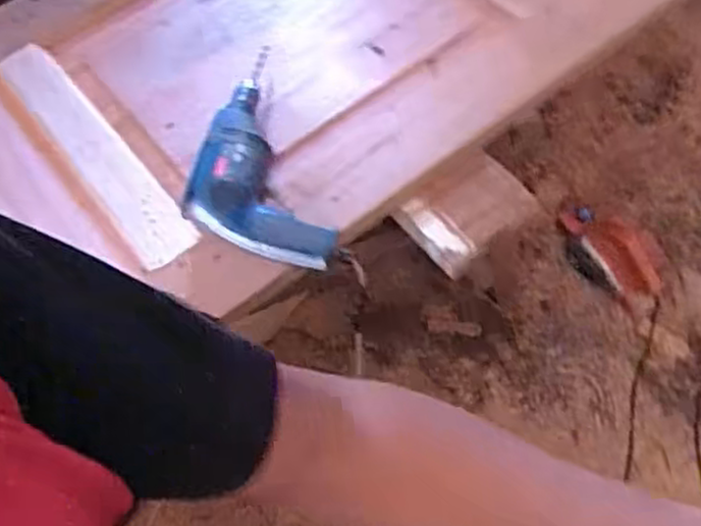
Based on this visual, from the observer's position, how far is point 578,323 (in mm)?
1757

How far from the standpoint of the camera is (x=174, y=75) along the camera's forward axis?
1.086 meters

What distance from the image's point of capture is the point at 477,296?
173.7cm

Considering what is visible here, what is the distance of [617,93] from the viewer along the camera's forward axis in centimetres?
180.1

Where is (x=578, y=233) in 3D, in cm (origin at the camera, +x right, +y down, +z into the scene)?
(51.7, -6.6, 179.5)

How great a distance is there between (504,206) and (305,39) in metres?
0.365

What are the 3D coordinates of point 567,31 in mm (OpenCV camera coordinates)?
(280, -300, 1023)

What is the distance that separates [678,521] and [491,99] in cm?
63.5

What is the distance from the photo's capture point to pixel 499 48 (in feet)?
3.372

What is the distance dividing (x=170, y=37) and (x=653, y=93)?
1190 millimetres

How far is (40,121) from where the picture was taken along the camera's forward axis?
104.0 cm

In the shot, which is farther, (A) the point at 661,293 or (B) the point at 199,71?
(A) the point at 661,293

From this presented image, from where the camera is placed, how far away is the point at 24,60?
1.098 meters

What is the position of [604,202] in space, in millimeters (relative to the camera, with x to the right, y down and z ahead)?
(585, -140, 1822)

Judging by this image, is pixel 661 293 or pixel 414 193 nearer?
pixel 414 193

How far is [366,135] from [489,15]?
0.280 meters

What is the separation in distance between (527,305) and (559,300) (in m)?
0.078

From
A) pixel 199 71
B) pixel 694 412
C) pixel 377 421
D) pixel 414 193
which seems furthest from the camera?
pixel 694 412

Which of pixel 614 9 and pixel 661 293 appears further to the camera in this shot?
pixel 661 293

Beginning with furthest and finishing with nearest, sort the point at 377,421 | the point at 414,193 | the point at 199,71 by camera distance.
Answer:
1. the point at 199,71
2. the point at 414,193
3. the point at 377,421

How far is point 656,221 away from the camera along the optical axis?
1827mm

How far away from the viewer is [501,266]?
5.770 feet

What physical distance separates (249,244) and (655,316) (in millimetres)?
1224
